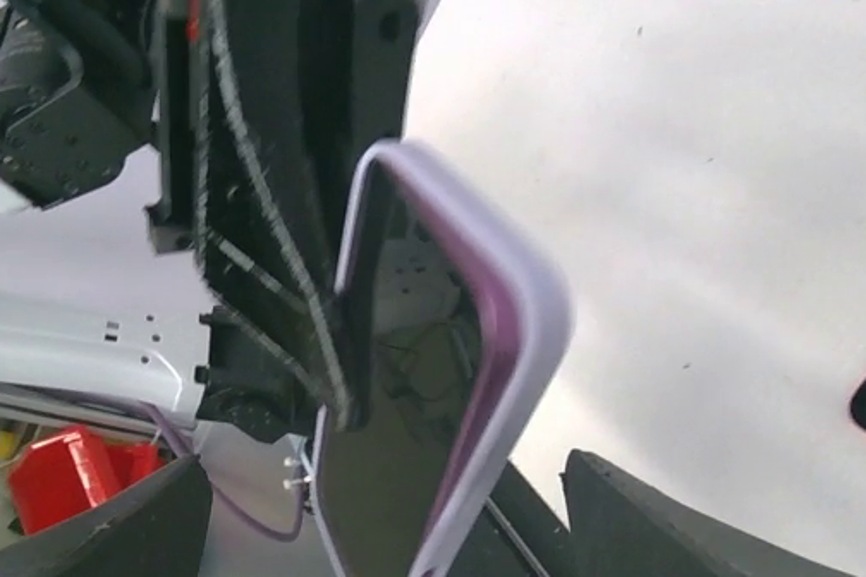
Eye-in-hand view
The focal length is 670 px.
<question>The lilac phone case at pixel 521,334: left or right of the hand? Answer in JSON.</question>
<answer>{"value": "right"}</answer>
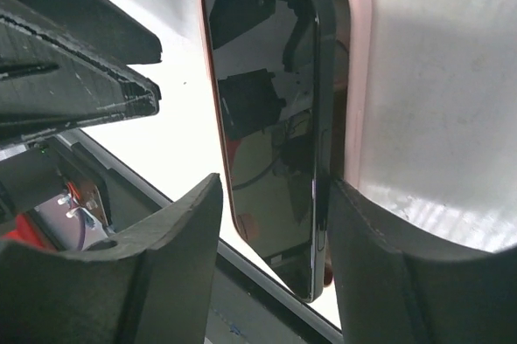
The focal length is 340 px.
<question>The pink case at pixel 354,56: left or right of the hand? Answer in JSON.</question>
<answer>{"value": "right"}</answer>
